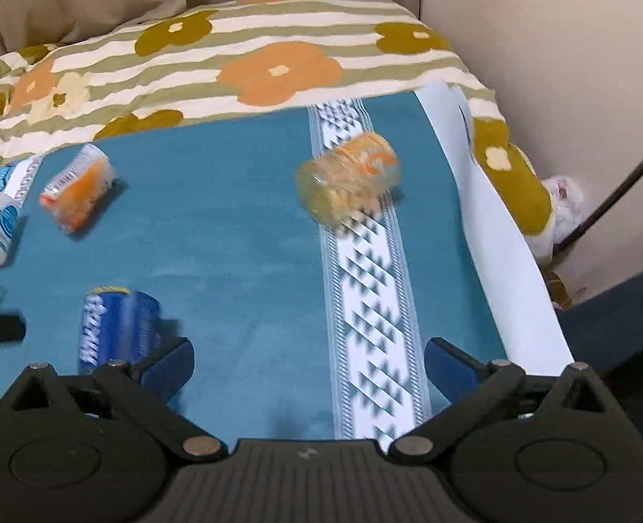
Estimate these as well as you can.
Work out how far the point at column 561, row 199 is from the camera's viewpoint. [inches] 25.7 inches
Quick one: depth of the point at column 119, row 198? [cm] 34.5 centimetres
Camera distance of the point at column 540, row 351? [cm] 20.4 centimetres
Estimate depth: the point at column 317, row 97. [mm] 703 millimetres
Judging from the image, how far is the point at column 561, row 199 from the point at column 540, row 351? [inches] 24.4 inches
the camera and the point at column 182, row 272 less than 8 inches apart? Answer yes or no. No
